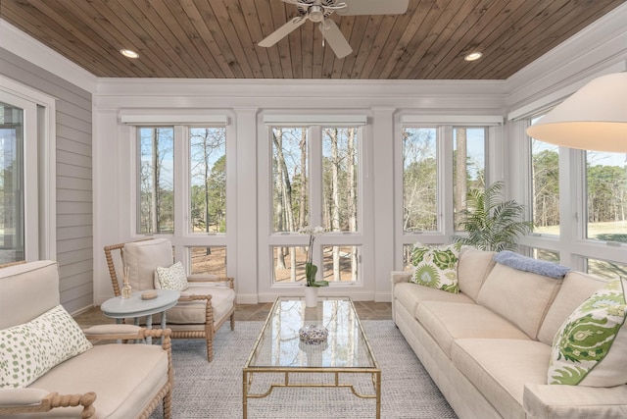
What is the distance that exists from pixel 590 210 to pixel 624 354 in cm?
252

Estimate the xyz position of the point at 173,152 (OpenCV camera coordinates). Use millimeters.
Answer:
(-1827, -744, 4195)

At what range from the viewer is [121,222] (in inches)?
162

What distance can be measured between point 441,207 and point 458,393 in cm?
290

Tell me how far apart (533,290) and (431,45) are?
243cm

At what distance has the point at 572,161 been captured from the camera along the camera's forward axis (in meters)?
3.22

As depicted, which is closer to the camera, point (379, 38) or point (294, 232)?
point (379, 38)

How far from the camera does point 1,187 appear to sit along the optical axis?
286 centimetres

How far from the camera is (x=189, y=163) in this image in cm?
424

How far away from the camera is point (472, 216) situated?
4.01m

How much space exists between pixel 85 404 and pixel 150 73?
3.70 metres

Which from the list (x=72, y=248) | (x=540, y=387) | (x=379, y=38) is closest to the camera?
(x=540, y=387)

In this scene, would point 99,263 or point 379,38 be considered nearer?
point 379,38

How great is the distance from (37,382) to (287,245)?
2.91m

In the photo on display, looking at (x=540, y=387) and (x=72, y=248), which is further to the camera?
(x=72, y=248)

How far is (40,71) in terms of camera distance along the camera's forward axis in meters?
3.21

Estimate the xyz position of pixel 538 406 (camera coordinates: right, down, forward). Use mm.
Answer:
(799, 700, 1140)

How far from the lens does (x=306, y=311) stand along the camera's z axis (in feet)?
8.51

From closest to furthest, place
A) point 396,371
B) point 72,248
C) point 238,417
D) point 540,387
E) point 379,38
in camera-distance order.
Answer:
point 540,387
point 238,417
point 396,371
point 379,38
point 72,248

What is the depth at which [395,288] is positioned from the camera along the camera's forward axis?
320 centimetres

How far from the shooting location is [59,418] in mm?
1265

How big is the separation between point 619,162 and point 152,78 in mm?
5032

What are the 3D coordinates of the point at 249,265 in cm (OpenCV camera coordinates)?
(-82, 72, 412)
